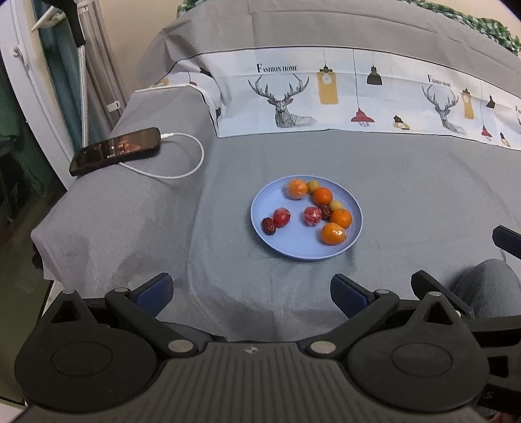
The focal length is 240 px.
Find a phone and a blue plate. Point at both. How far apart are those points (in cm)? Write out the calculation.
Phone: pixel (138, 144), depth ≈ 34.4 cm
Blue plate: pixel (297, 240), depth ≈ 40.2 cm
Difference across the image ≈ 30.0 cm
Depth difference = 40.2 − 34.4 = 5.8 cm
Total distance = √(difference across the image² + depth difference²) = √(30.0² + 5.8²) = 30.6 cm
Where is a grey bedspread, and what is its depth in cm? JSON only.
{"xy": [433, 197], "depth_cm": 43.7}
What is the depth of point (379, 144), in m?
0.579
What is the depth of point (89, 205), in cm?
27.4
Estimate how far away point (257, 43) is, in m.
0.607
